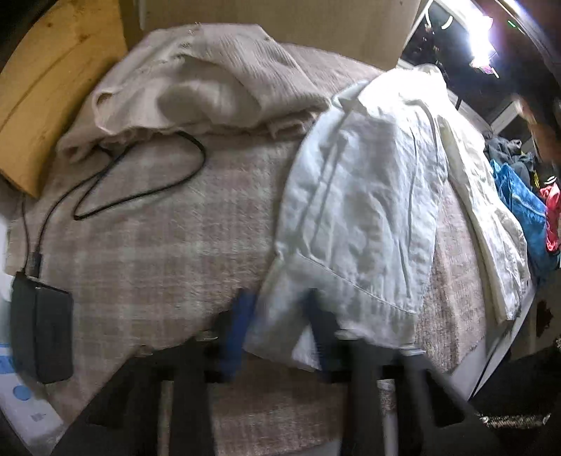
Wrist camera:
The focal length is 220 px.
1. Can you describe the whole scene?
A light-coloured cloth is spread on a brownish woven surface, with a bunched beige cloth lying near the top left. A dark cable curves across the left side near a small black object, and more fabric and coloured items sit along the right edge. Dark, blurry shapes show at the bottom of the view.
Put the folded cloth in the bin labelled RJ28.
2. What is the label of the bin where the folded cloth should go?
The folded cloth should go in the bin labelled RJ28.
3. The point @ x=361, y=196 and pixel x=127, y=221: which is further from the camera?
point @ x=361, y=196
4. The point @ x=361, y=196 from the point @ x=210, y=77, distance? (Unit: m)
0.168
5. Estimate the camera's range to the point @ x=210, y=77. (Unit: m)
0.150
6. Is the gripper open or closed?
The dark, blurry shapes at the bottom edge may be the gripper, but they are too unclear to tell whether it is open or closed.
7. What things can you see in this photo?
There are pale pieces of fabric on a brownish woven surface, dark cables, a small black box-shaped object, a yellowish wooden-looking piece, and some blue and red items at the right.
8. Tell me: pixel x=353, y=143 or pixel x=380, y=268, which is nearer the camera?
pixel x=380, y=268
